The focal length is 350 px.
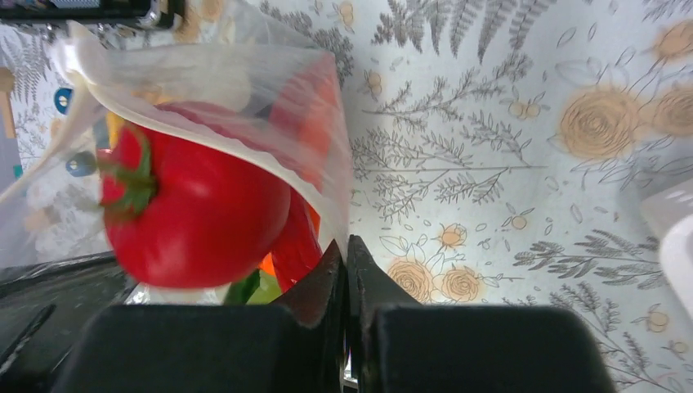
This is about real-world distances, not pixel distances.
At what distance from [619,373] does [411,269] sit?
0.15 meters

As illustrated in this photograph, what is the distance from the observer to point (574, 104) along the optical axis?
0.723 feet

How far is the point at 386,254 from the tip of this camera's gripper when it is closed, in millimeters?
150

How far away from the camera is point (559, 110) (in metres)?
0.23

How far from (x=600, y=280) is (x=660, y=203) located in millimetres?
63

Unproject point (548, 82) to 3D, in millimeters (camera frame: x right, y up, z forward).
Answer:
(127, 76, 224)

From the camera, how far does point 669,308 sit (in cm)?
21.6

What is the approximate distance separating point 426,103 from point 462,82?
2.8 cm

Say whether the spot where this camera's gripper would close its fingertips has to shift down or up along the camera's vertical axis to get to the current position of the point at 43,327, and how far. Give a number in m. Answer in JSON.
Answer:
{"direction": "down", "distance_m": 0.037}

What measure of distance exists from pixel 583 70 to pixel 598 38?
0.060 ft

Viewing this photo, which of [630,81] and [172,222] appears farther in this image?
[630,81]

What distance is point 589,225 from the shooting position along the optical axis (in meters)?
0.23

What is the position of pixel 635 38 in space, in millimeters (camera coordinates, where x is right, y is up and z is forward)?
(165, 94, 203)

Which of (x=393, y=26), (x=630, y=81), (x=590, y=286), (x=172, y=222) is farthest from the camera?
(x=393, y=26)

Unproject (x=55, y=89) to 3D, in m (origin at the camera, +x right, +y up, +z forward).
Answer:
(-0.390, 0.147, 0.463)

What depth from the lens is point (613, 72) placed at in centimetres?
20.9

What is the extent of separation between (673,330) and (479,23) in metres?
0.23

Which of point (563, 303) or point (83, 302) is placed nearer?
point (83, 302)

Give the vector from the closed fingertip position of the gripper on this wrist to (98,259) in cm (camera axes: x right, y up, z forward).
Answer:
(-11.5, -0.9, 1.2)

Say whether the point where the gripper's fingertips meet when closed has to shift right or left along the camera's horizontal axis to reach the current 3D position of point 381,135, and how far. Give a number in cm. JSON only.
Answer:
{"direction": "right", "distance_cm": 2.6}

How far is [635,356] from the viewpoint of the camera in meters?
0.23

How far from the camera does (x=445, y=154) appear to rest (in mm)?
260

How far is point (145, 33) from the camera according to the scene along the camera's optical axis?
1.226ft

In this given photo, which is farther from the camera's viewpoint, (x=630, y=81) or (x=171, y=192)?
(x=630, y=81)

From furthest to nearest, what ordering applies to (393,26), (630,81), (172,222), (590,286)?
(393,26) → (590,286) → (630,81) → (172,222)

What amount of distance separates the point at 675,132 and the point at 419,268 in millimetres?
181

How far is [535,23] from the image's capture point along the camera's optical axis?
0.22 m
